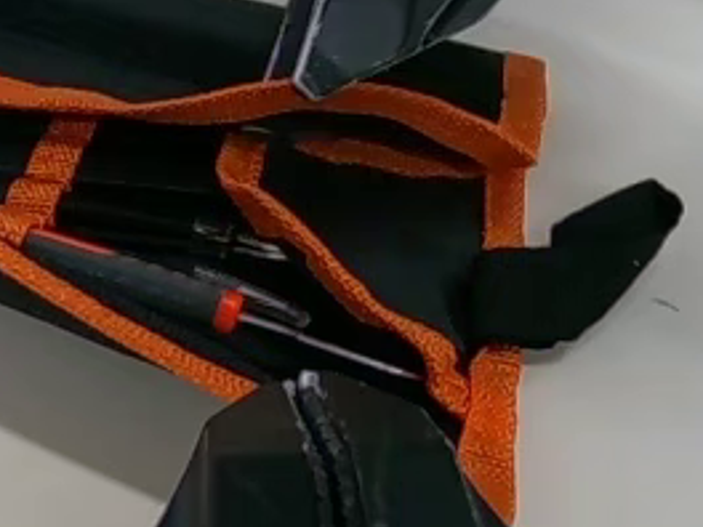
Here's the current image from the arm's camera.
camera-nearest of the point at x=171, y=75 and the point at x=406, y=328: the point at x=406, y=328
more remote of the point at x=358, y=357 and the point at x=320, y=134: the point at x=320, y=134
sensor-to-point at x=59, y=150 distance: 20.4 centimeters
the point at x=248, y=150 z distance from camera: 21.2 centimeters
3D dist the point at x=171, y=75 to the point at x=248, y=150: 2.7 centimeters
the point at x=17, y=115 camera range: 20.8 centimeters
